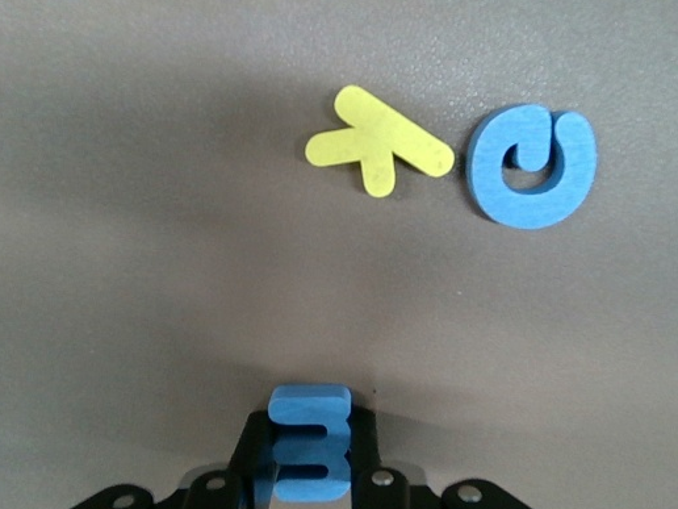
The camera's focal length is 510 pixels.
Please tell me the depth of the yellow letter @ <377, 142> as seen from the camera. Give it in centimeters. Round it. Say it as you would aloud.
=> thirteen centimetres
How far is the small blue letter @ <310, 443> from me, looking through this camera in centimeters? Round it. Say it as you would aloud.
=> fifteen centimetres
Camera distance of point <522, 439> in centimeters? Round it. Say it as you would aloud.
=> sixteen centimetres
